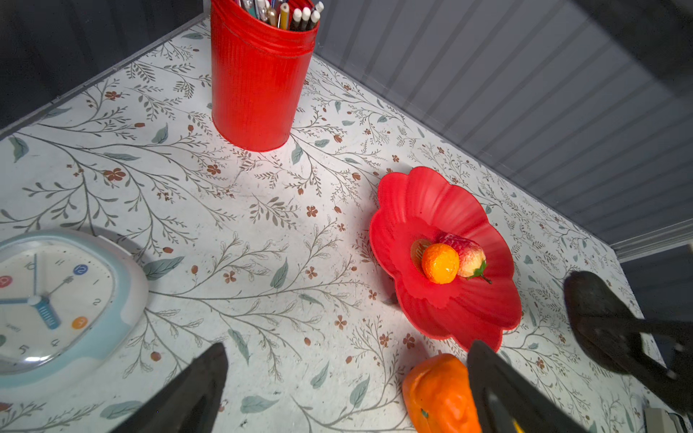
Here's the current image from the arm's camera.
Q1. How far laterally do the gripper fingers have to travel to be aligned with the red strawberry seen at (473,257)?
A. right by 18.4 cm
B. left by 18.4 cm
A1. A

Q2. How much left-right adjustment before the fingers are lined up with the red flower-shaped fruit bowl seen at (467,310)?
A. right by 17.4 cm
B. left by 17.4 cm
A2. A

Q3. Would the red flower-shaped fruit bowl seen at (467,310) remain out ahead of the end effector after it moves 40 cm forward?
A. No
B. Yes
A3. A

Q4. How far in front of the tool tip does the red strawberry seen at (473,257) sit along the gripper's pointing direction, ignoring sideways offset?
A. 22.3 cm
B. 48.8 cm
C. 33.0 cm
D. 72.3 cm
A4. A

